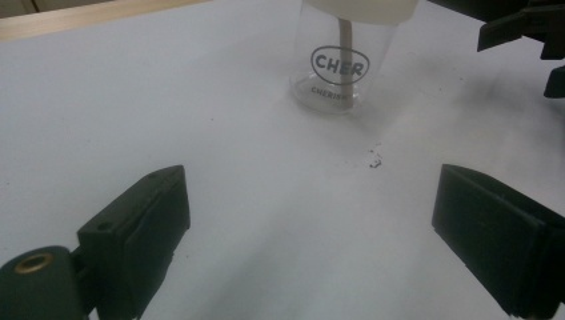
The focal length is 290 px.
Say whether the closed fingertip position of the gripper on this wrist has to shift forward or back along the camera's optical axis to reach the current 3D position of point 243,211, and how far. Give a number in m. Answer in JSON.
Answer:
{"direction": "forward", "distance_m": 0.063}

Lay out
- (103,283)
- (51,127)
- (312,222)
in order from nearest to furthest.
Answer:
1. (103,283)
2. (312,222)
3. (51,127)

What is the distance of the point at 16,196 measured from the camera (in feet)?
0.537

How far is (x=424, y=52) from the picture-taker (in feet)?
1.202

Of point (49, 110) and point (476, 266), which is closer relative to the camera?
point (476, 266)

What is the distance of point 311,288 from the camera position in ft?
0.496

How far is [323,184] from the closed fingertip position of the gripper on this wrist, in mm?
88

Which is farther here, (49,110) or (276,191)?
(49,110)

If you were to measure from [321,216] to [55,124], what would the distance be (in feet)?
0.648

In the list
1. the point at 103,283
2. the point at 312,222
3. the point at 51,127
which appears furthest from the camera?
the point at 51,127

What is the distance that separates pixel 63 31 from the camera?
0.287 m

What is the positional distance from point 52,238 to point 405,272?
0.631 feet

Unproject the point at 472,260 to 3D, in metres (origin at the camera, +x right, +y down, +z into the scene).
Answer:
(0.051, 0.027, 0.078)

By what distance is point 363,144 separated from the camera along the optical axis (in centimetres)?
23.4

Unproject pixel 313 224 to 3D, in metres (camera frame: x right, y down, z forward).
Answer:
(0.019, 0.039, 0.177)

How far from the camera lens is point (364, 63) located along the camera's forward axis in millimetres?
210

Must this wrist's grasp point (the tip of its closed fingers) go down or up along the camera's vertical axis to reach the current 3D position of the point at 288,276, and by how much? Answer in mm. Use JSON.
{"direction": "down", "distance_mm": 54}

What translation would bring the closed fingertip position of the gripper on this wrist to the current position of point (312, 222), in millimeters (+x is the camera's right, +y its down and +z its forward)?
(9, 31, 65)

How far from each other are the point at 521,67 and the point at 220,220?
1.418 feet

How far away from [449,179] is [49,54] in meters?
0.328

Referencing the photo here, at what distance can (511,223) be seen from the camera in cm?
6.6

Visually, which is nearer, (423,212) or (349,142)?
(423,212)

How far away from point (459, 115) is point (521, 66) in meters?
0.188

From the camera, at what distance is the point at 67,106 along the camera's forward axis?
218 mm

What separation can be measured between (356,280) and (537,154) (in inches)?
8.79

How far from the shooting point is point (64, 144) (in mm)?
193

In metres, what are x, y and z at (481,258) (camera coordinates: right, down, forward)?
(0.052, 0.025, 0.075)
